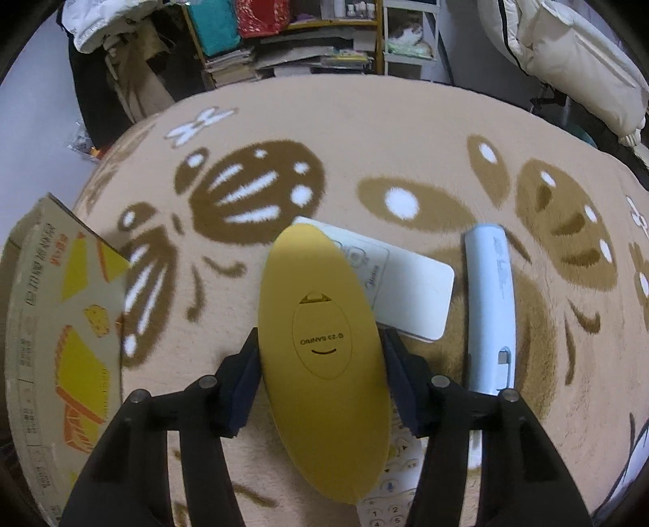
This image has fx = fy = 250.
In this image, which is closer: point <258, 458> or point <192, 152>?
point <258, 458>
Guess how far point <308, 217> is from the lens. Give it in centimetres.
17.8 cm
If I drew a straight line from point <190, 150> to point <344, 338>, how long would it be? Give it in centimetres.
26.2 cm
